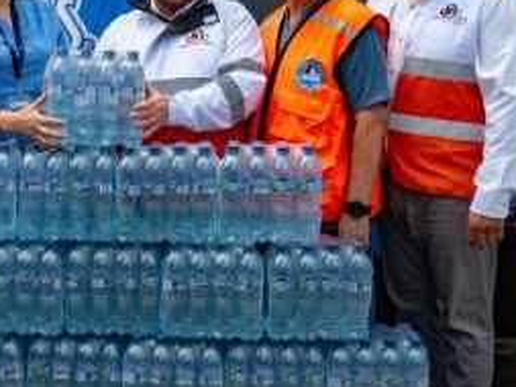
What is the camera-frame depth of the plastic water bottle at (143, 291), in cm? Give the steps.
Opposite edges: (148, 247), (142, 335)
Physical size parallel to the image plane ≈ 28.4 cm
Size in the image = √((148 - 142)² + (335 - 247)²) = 88 px
Focal length ≈ 930 px
Distance from the camera = focal length · physical size / size in the image = 930 · 28.4 / 88 = 300.1 cm
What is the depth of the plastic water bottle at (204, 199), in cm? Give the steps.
Opposite edges: (206, 144), (204, 242)
Physical size parallel to the image plane ≈ 31.5 cm
Size in the image = √((206 - 204)² + (242 - 144)²) = 98 px
Distance from the camera = focal length · physical size / size in the image = 930 · 31.5 / 98 = 298.9 cm
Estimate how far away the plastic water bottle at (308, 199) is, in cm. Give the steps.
Opposite edges: (304, 147), (312, 242)
Physical size parallel to the image plane ≈ 30.8 cm
Size in the image = √((312 - 304)² + (242 - 147)²) = 95 px
Distance from the camera = focal length · physical size / size in the image = 930 · 30.8 / 95 = 301.5 cm
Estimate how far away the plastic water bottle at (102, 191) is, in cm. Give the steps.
Opposite edges: (106, 152), (103, 241)
Physical size parallel to the image plane ≈ 28.6 cm
Size in the image = √((106 - 103)² + (241 - 152)²) = 89 px
Distance from the camera = focal length · physical size / size in the image = 930 · 28.6 / 89 = 298.9 cm
